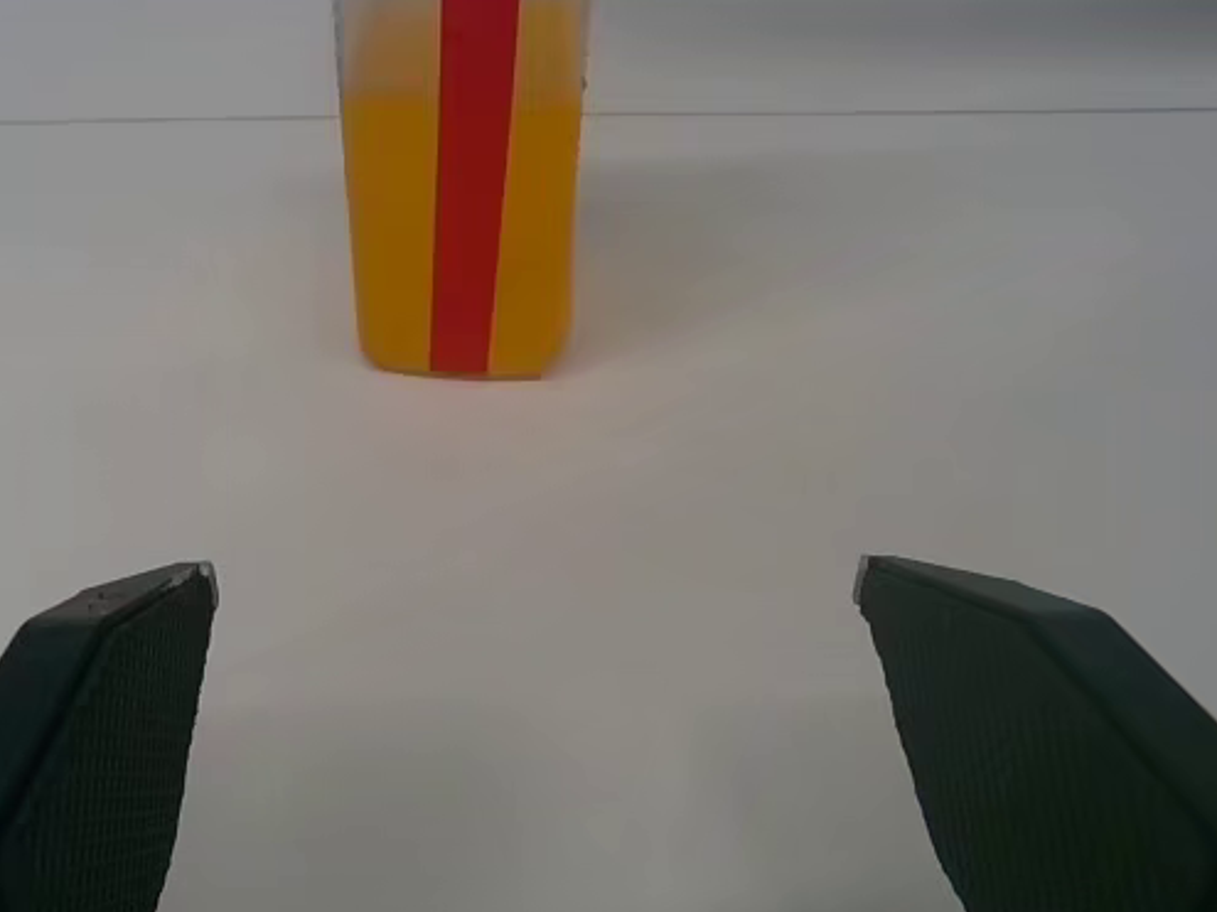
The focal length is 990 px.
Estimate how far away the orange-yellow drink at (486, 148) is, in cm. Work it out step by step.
True span ≈ 4.0 cm
Edges: (345, 148), (578, 148)
Apparent span = 578 - 345 = 233 px
Distance from the camera = focal length × true span / apparent span = 990 × 4.0 / 233 = 17.0 cm
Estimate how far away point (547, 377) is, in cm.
19.5
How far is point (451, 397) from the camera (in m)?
0.191
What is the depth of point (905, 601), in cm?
9.6
